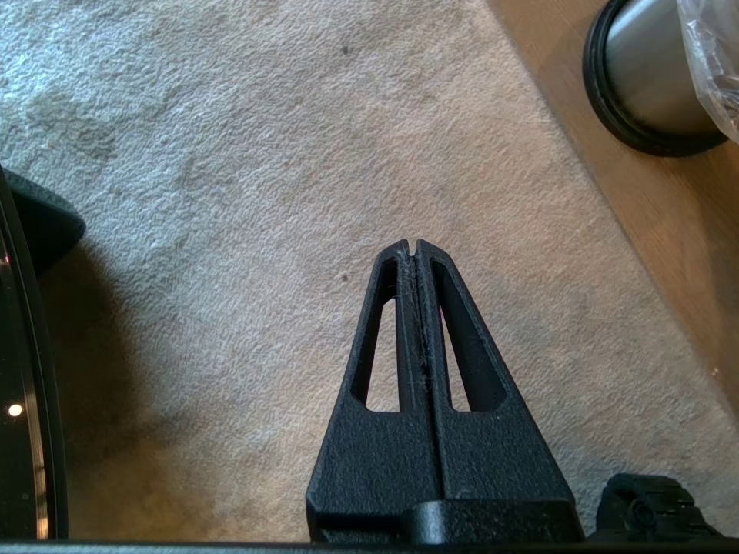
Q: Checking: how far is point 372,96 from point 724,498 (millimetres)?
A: Straight line: 693 mm.
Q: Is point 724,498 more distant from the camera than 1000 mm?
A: no
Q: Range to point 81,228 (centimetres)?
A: I'd estimate 59.0 cm.
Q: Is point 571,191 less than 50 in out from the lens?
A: yes
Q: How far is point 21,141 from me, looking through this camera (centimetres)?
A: 62.9 cm.
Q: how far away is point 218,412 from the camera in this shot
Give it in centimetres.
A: That's 63.4 cm.
